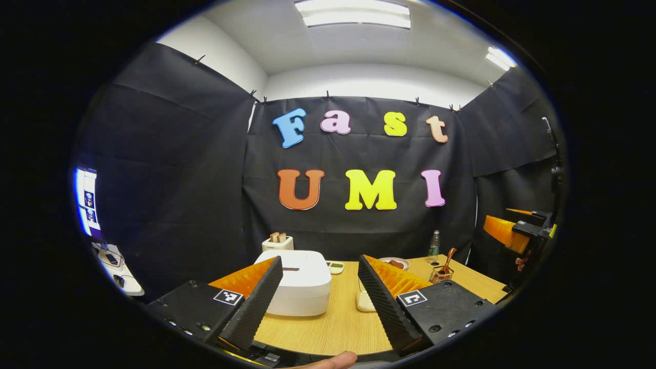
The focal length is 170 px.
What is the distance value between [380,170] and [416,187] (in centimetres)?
27.7

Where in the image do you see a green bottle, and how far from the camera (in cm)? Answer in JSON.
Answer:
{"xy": [434, 244], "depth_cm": 68.6}

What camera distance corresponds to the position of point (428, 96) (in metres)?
1.236

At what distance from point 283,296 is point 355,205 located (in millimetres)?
781

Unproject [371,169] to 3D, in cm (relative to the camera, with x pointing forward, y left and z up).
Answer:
(103.5, -29.1, 13.1)

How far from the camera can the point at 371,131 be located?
3.529 feet

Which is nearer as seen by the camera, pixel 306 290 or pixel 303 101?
pixel 306 290

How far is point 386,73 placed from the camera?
1647mm

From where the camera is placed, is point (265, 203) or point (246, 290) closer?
point (246, 290)

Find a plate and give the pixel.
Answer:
(394, 263)

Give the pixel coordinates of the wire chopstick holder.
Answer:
[439, 275]

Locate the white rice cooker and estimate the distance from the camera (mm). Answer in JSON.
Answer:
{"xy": [300, 282], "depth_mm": 328}

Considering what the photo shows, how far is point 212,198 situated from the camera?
2.605ft

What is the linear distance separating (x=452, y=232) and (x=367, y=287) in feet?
3.798

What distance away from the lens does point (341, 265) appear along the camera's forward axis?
78.0 centimetres

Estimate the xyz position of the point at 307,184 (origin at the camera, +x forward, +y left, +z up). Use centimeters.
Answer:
(105.4, 12.7, 1.7)

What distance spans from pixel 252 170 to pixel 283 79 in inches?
68.94

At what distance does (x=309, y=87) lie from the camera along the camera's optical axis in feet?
5.560

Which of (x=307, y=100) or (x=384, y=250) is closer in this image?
(x=384, y=250)

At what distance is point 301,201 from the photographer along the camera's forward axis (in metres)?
1.031

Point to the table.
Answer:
(333, 322)

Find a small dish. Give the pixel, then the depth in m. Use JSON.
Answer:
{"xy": [336, 266], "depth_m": 0.766}

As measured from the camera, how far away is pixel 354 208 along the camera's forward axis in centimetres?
100.3
